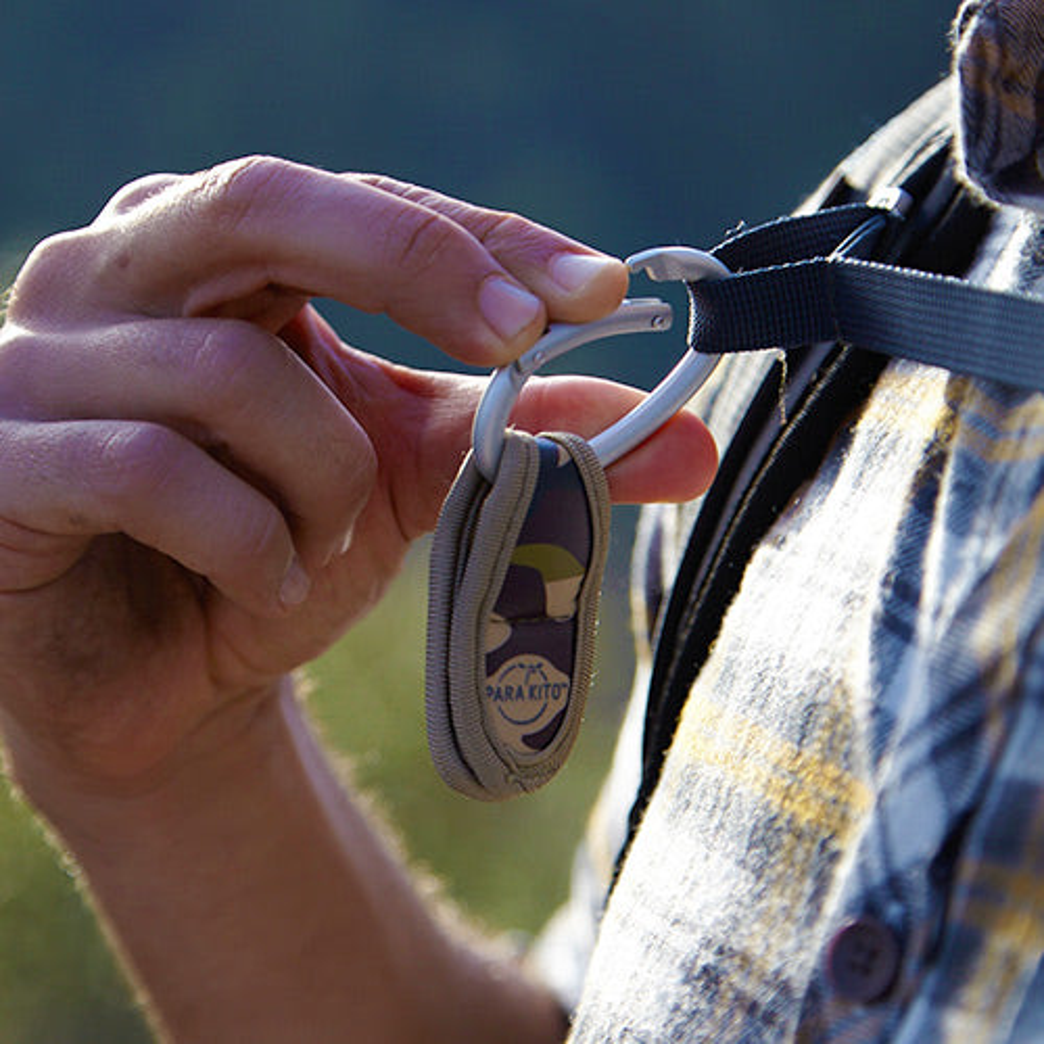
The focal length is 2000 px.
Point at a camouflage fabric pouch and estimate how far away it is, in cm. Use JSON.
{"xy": [514, 614], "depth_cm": 33.2}
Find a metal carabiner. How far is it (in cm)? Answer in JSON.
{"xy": [598, 330], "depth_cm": 34.1}
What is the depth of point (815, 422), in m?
0.340
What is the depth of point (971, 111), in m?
0.326
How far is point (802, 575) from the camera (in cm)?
32.4
